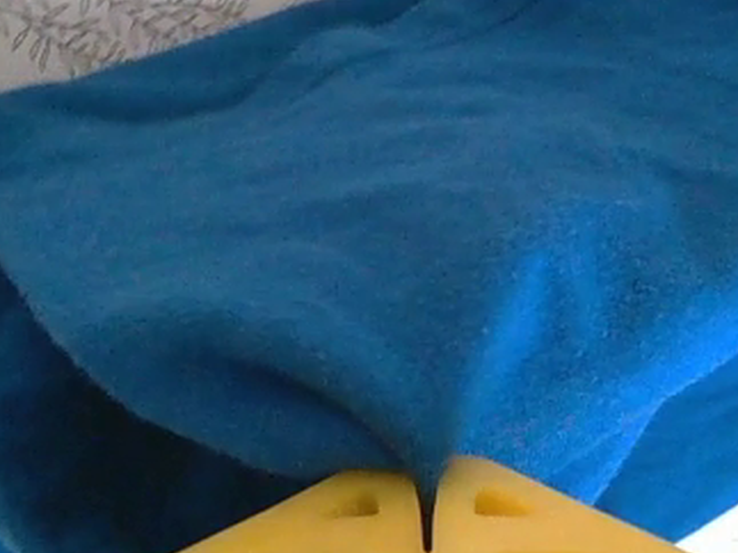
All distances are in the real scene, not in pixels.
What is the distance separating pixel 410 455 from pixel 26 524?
0.092m

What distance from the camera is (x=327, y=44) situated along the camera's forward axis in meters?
0.208

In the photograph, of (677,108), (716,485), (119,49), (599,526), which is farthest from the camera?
(716,485)

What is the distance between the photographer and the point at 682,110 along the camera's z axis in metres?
0.176

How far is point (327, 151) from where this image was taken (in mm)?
174

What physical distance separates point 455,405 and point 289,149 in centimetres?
9.4

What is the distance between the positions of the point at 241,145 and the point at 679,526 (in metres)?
0.167

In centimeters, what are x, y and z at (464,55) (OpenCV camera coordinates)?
(2.2, -5.0, 19.8)

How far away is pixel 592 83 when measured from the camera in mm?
186

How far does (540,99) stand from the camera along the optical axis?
0.182m

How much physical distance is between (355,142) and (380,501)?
10.2 centimetres

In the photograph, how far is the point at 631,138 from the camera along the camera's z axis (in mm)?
170

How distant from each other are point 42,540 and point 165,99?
0.324 feet

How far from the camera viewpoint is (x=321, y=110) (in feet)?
0.625

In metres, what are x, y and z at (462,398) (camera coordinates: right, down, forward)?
(0.010, 0.013, 0.100)

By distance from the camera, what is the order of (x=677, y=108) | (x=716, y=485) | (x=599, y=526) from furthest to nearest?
(x=716, y=485), (x=677, y=108), (x=599, y=526)

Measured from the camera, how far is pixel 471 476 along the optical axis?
88mm

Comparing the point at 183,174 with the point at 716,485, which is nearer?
the point at 183,174

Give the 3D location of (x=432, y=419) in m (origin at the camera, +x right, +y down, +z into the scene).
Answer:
(0.007, 0.015, 0.096)

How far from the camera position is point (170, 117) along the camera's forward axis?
205mm

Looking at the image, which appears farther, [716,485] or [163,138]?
[716,485]

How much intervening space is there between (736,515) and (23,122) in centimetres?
23.2

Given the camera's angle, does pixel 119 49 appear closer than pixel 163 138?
No
